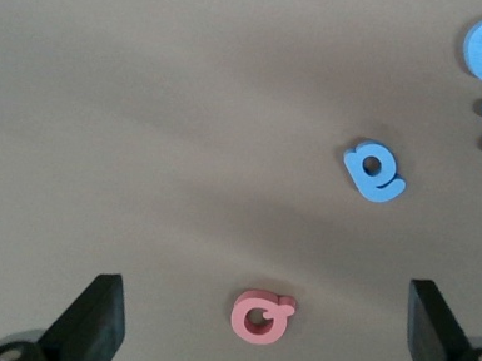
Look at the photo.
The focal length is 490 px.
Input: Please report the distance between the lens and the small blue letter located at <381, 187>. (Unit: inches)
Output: 10.1in.
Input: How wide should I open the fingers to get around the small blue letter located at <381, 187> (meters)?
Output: 0.023m.
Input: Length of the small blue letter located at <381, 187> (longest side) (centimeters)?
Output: 3.4cm.
